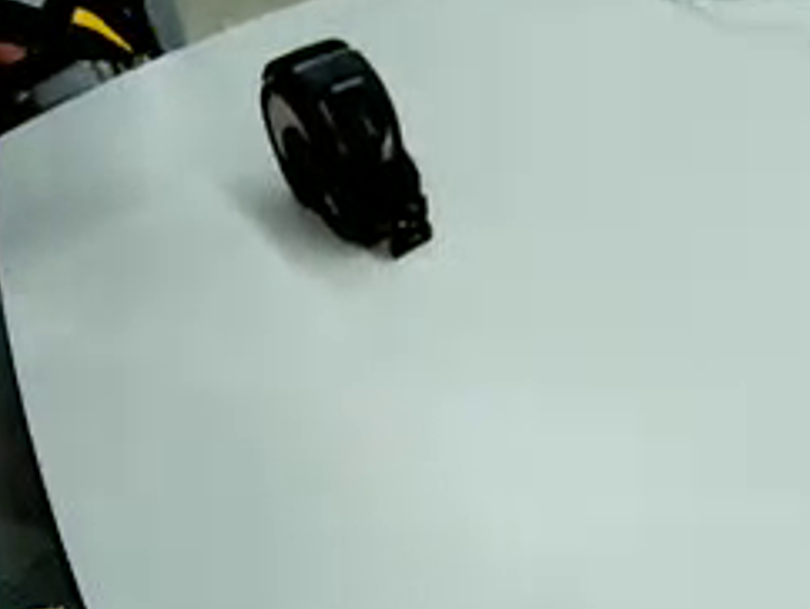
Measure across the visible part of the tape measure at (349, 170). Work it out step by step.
Real size ≈ 10.3 cm
Edges: (303, 49), (380, 252)
Size in pixels = sqrt((380 - 303)^2 + (252 - 49)^2) = 217 px
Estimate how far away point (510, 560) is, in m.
0.203
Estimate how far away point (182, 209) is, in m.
0.364
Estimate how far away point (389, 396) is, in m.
0.257
